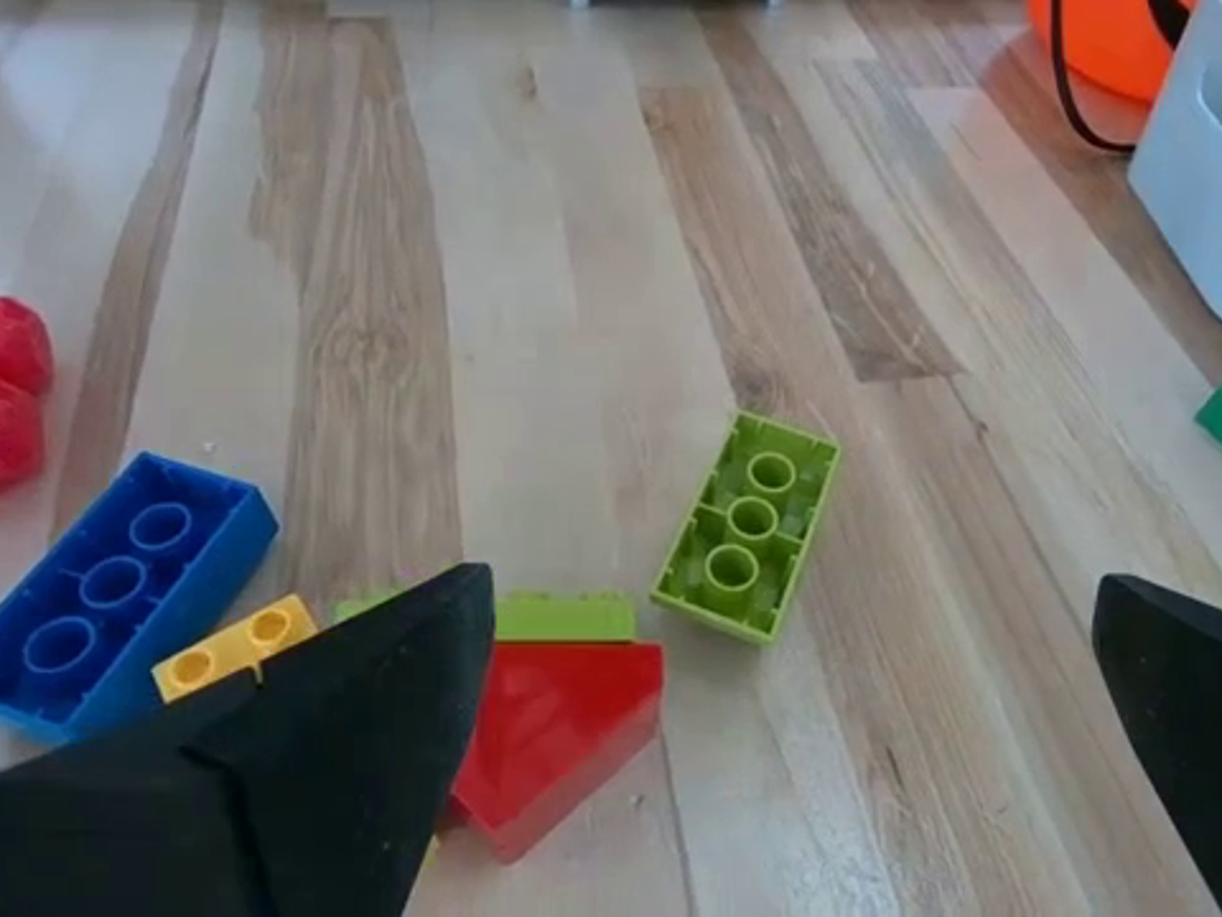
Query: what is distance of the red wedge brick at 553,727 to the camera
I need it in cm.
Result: Approximately 16.7cm.
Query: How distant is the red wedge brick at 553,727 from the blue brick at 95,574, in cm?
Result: My estimate is 11.3cm.
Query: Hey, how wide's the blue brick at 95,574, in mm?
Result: About 37mm, judging by the image.
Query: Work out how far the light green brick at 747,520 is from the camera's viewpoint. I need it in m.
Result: It's 0.219m away.
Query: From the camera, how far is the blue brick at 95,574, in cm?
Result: 18.6cm or so.
